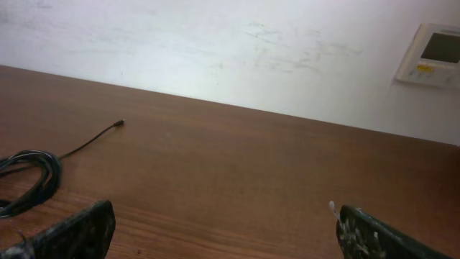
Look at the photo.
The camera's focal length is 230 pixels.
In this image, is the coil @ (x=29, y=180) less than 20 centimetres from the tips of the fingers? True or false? false
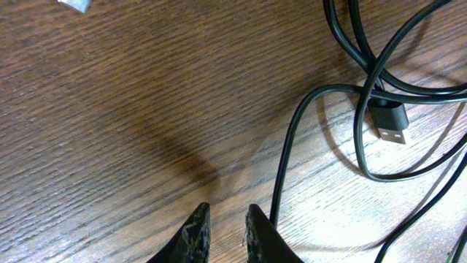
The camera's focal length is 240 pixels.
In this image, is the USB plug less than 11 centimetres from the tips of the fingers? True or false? true
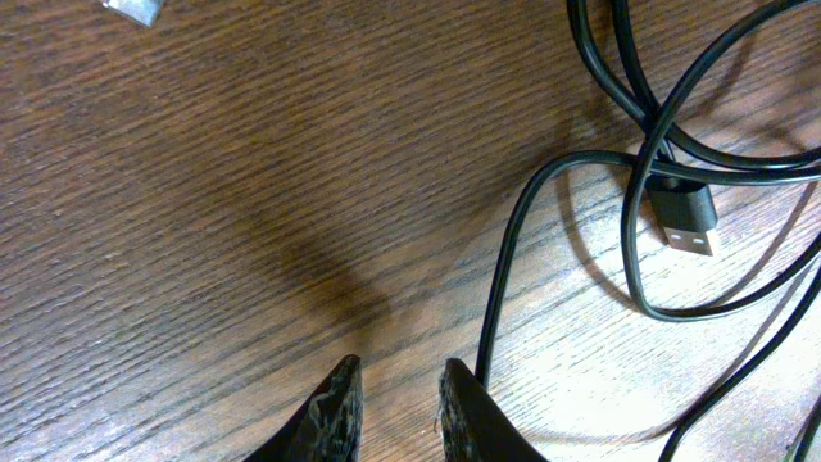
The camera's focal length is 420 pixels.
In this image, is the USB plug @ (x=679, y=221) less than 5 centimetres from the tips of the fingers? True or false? false
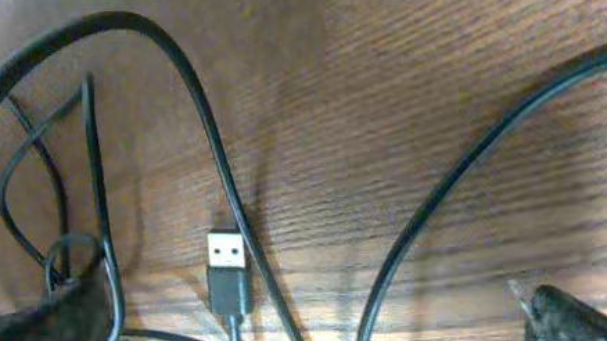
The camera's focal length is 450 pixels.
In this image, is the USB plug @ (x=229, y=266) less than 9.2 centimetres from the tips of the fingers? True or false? true
